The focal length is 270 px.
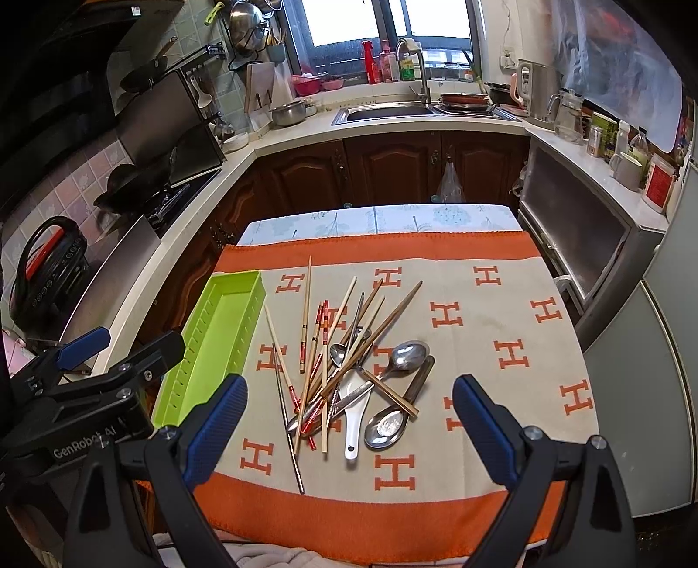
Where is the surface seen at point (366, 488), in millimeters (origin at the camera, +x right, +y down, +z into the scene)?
(19, 212, 248)

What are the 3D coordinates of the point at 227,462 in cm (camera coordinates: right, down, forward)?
(-16.5, 21.7, 28.3)

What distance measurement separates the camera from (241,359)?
374 millimetres

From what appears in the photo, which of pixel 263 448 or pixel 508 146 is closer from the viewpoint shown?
pixel 263 448

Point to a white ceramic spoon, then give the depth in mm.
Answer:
[355, 413], 302 mm

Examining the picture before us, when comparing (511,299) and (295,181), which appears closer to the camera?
(511,299)

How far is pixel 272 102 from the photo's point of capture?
3.384 ft

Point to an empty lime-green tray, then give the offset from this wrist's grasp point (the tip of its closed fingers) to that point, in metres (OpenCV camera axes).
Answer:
(214, 345), offset (-0.233, 0.040, 0.283)

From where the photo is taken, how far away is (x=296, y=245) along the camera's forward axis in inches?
21.53

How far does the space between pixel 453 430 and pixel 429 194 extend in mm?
966

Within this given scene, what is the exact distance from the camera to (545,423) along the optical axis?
24.4cm

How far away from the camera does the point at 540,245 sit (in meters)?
0.792

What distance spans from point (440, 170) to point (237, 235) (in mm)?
796

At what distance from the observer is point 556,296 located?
34.9cm

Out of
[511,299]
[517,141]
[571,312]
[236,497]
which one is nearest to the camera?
[236,497]

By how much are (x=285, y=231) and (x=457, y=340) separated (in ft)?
1.496

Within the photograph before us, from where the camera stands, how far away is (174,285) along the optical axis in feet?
1.729

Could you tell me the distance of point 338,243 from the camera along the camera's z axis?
0.525 meters

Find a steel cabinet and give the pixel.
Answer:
(580, 235)

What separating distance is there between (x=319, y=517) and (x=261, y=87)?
1418 millimetres
